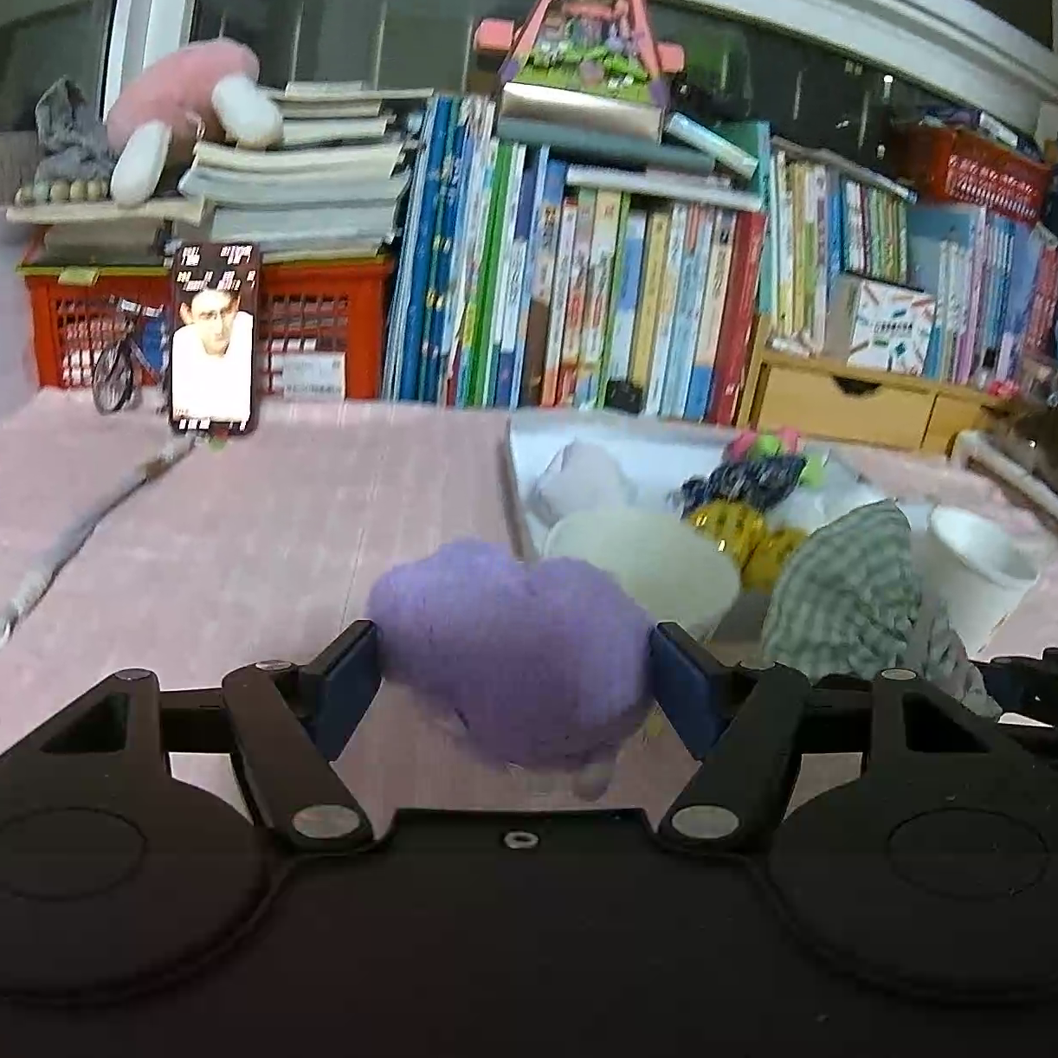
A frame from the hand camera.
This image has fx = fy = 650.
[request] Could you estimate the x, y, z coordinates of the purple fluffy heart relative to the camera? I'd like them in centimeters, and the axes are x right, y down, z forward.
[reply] (0.4, 3.6, 13.1)
